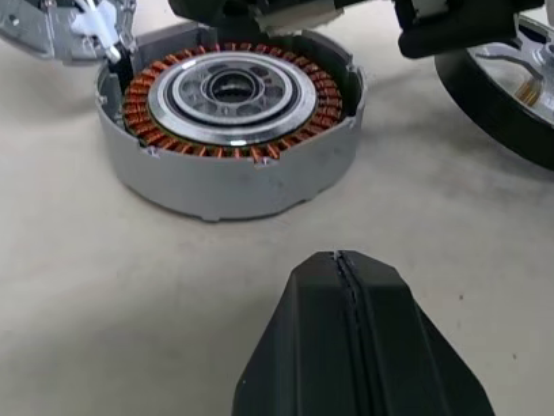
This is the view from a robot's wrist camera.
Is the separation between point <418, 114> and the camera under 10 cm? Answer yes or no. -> No
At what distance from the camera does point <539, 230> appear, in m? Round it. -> Its depth is about 0.17 m.
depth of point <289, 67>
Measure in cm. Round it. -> 20 cm or so.
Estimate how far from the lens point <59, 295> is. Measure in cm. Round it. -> 15 cm, roughly.
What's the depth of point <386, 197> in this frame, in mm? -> 184 mm from the camera.
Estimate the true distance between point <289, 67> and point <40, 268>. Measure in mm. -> Around 109 mm.
